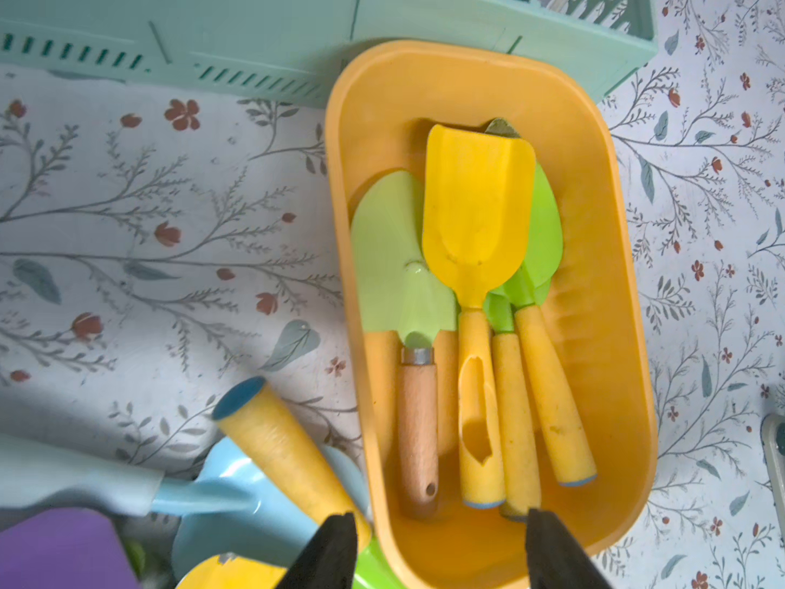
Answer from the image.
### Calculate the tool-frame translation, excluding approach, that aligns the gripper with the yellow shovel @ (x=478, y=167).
right: 2.6 centimeters and up: 6.8 centimeters

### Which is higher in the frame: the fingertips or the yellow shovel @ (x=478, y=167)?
the yellow shovel @ (x=478, y=167)

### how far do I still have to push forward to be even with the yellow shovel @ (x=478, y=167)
17.0 centimeters

